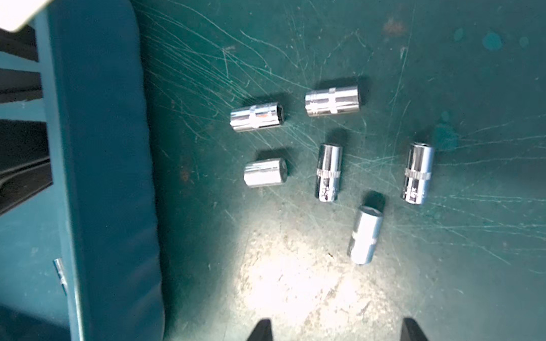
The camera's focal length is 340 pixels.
### how much deeper in the frame is the spot at pixel column 153, row 4 than the spot at pixel column 334, row 77
Approx. 1.2 inches

### Estimate how far from the lens the storage box at column 106, row 181 is.
Approx. 6.4 inches

### Which is farther from the spot the photo was taken from, the spot at pixel column 237, row 43 or the spot at pixel column 493, row 32?
The spot at pixel column 237, row 43

### Give me the range from the camera to the spot at pixel column 435, row 144.
Approx. 6.1 inches

### Tell me how far into the scene the spot at pixel column 277, row 278 sits, measured from the camera.
Approx. 7.5 inches

### Compute the depth of the spot at pixel column 410, row 195 in camera coordinates.
Approx. 6.0 inches

